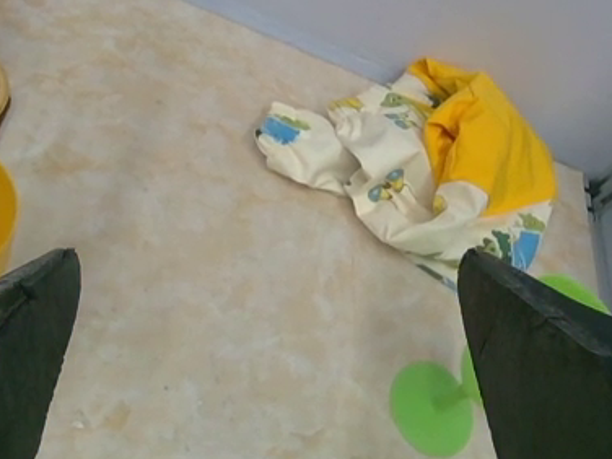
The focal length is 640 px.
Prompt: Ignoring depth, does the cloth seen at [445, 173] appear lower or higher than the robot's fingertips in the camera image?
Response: Higher.

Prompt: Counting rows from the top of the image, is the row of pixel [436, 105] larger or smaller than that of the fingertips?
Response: Smaller.

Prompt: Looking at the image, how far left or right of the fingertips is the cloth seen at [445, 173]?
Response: 0.147 m to the right.

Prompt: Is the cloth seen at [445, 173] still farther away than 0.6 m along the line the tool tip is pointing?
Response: no

